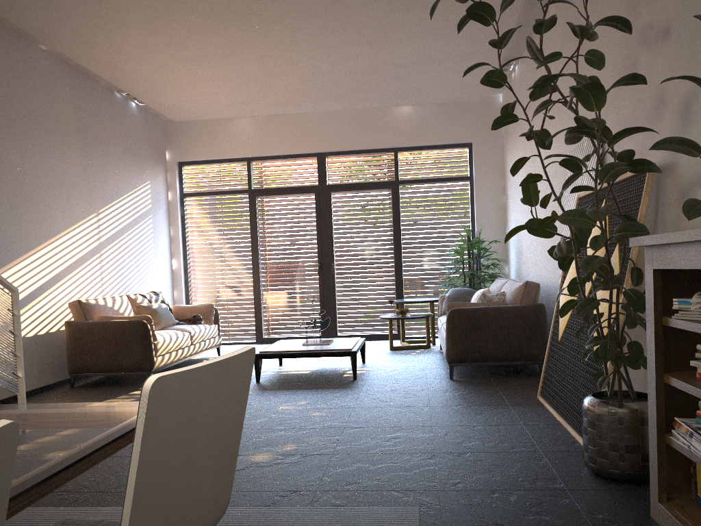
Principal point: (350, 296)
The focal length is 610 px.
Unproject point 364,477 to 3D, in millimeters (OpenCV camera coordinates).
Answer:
(73, 948, 3171)

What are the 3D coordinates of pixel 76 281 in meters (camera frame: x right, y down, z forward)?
(-3.07, -0.17, 6.79)

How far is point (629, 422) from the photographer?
289 centimetres

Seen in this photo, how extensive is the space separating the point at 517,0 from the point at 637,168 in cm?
343

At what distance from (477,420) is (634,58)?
2510 mm

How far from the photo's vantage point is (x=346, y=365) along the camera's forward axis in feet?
22.9

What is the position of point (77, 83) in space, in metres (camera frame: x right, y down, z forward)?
(-3.14, -2.45, 6.98)

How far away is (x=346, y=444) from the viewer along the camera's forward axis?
380cm

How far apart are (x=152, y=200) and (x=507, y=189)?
515cm

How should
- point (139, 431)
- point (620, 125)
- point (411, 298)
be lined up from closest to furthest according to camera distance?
point (139, 431) → point (620, 125) → point (411, 298)

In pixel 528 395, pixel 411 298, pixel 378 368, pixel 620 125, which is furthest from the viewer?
pixel 411 298

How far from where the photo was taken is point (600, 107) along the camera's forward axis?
8.38ft

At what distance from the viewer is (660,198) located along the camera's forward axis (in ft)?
11.0

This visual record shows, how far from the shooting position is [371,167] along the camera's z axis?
9279 mm

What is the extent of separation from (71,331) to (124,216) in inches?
90.9

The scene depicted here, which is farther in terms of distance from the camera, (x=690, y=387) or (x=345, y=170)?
(x=345, y=170)

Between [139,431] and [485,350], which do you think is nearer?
[139,431]

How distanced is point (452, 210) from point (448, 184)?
0.40 m

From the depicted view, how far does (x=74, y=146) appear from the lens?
687 cm

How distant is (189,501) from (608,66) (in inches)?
161

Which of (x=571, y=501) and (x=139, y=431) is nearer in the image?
(x=139, y=431)

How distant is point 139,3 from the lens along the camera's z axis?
5.12 m

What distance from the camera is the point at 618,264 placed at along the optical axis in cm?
352
